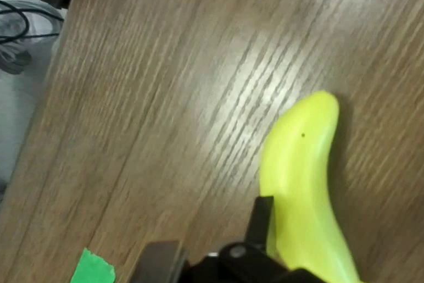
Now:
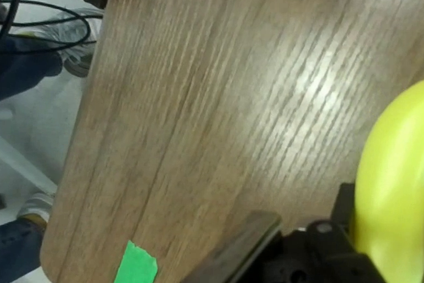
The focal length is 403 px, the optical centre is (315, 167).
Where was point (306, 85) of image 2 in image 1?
[273, 96]
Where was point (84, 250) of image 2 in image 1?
[33, 258]
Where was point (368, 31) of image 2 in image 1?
[331, 49]
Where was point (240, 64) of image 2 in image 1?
[208, 74]
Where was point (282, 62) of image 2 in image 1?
[250, 74]
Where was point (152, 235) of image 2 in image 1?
[111, 242]
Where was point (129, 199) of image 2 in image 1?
[86, 205]
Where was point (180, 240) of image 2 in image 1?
[140, 246]
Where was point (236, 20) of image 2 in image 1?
[205, 31]
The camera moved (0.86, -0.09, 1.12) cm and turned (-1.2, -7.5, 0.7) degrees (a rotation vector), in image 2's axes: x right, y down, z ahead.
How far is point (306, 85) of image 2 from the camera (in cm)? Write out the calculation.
Match in image 1: (273, 96)
Lens distortion: small
Corrected for the turn = (273, 96) rotated by (1.2, 7.5, -0.7) degrees = (325, 88)
Shift in x = 325 − 306 = 19 px
Pixels from centre = 325 − 315 = 10 px
Depth = (focal length × move right − pixels from centre × move ahead) ÷ shift = (403 × 0.86 − 10 × 1.12) ÷ 19 = (346.58 − 11.2) ÷ 19 = 335.38 ÷ 19 = 17.7 cm
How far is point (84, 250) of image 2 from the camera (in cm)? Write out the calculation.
Match in image 1: (33, 258)
Lens distortion: small
Corrected for the turn = (33, 258) rotated by (1.2, 7.5, -0.7) degrees = (107, 245)
Shift in x = 107 − 84 = 23 px
Pixels from centre = 107 − 315 = -208 px
Depth = (focal length × move right − pixels from centre × move ahead) ÷ shift = (403 × 0.86 − (-208) × 1.12) ÷ 23 = (346.58 − (-232.96)) ÷ 23 = 579.54 ÷ 23 = 25.2 cm
